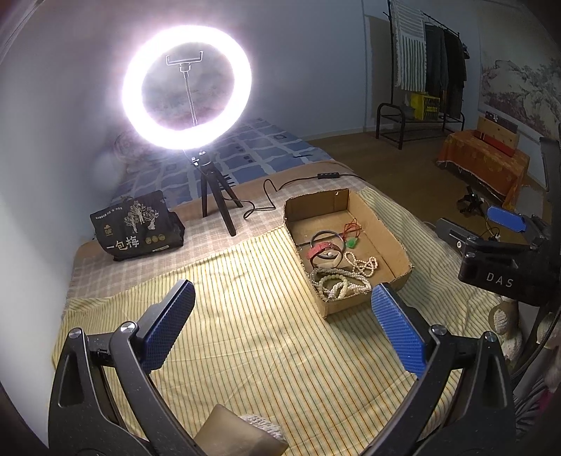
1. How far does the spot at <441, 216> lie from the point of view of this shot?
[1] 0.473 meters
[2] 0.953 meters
2
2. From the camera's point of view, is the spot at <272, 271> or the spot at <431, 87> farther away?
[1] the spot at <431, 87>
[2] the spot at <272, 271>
1
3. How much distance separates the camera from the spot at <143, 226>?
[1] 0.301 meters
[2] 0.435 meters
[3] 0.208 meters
2
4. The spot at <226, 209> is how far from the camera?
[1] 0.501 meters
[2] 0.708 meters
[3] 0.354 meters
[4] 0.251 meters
1
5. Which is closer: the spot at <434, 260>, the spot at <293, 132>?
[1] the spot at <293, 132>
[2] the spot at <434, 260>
2
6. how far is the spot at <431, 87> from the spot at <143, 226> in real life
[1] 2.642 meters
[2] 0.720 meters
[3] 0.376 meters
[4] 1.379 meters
1
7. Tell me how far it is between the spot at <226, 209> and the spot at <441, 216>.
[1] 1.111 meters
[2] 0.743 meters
1
